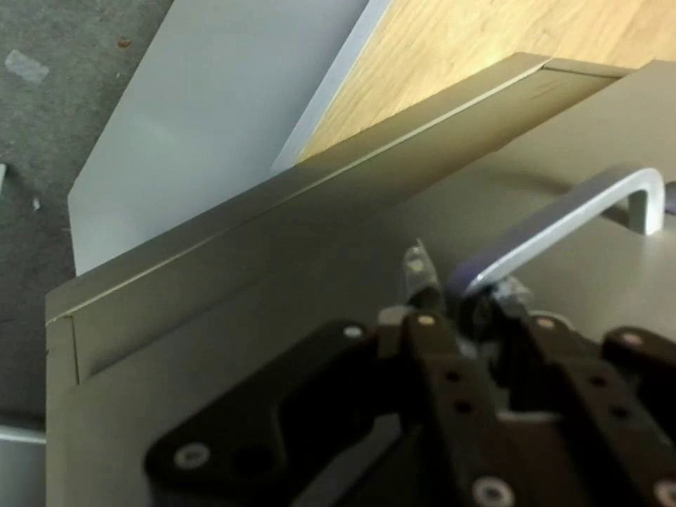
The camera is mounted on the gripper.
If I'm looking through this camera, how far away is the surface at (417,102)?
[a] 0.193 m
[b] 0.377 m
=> [b] 0.377 m
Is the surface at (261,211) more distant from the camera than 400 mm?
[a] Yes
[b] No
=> [b] No
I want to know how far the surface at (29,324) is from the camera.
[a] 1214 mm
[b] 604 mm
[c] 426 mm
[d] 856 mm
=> [a] 1214 mm
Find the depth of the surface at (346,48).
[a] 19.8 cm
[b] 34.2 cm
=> [b] 34.2 cm
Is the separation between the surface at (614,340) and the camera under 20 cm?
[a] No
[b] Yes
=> [b] Yes
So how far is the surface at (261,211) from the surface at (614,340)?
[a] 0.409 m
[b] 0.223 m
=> [b] 0.223 m
